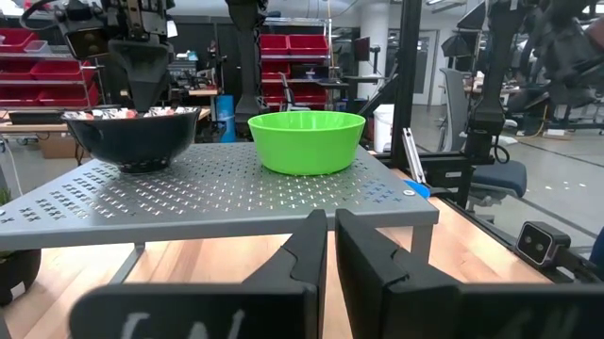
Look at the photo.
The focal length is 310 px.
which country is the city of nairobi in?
kenya
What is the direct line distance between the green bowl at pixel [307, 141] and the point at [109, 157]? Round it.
17 centimeters.
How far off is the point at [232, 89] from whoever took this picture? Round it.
455 centimeters.
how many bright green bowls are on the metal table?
just one
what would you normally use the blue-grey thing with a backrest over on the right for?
it's an office chair, so it's for sitting on, usually at a desk.
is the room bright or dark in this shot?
it's bright, with plenty of light across the room.
